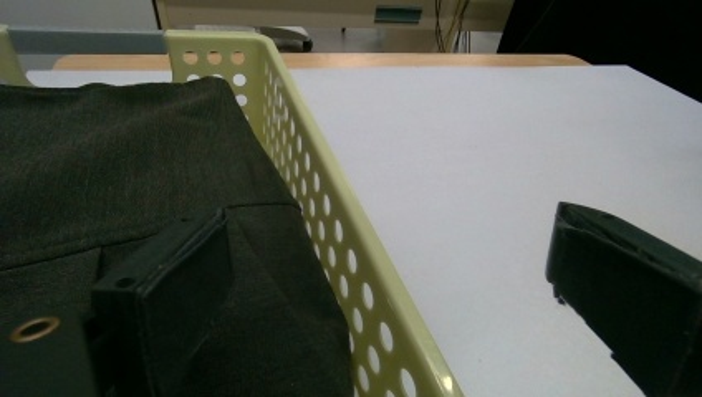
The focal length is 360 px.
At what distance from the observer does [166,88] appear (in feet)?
0.705

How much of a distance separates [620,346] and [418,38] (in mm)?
1922

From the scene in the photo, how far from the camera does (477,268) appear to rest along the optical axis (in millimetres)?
228

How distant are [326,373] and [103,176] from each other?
12.8 centimetres

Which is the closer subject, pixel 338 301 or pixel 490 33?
pixel 338 301

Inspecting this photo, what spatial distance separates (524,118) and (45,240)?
416 millimetres

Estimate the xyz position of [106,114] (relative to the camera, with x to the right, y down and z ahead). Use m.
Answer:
(-0.132, -0.045, 0.192)

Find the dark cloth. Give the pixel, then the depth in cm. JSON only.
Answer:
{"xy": [108, 166], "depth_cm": 16.0}

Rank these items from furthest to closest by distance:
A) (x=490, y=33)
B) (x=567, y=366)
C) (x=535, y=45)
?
(x=490, y=33), (x=535, y=45), (x=567, y=366)

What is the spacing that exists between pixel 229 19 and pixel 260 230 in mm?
1372

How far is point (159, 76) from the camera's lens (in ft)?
1.156

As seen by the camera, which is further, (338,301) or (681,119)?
(681,119)

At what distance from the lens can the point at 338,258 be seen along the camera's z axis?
14.6cm

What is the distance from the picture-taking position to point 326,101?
0.364 metres

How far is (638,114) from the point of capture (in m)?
0.446

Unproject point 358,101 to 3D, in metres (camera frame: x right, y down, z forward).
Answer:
(0.007, -0.101, 0.373)

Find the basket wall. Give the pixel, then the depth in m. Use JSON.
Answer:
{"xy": [331, 224], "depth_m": 0.150}

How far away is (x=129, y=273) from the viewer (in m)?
0.061

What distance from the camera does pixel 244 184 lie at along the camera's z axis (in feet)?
0.587
